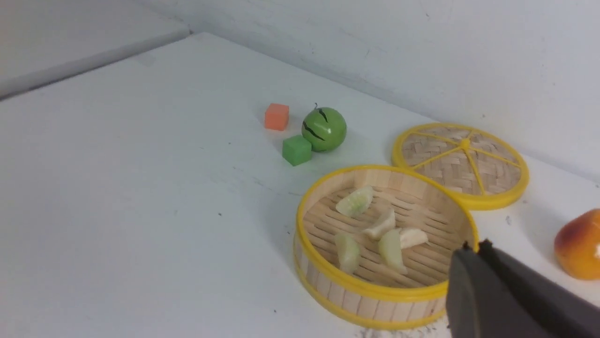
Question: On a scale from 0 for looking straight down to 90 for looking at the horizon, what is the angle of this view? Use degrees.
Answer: 52

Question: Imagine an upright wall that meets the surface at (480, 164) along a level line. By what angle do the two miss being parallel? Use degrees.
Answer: 77

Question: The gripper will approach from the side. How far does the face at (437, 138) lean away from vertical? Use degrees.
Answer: 80

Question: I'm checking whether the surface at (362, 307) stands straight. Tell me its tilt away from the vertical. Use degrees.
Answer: 2

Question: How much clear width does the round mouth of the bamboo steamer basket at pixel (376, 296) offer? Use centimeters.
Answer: 21.3

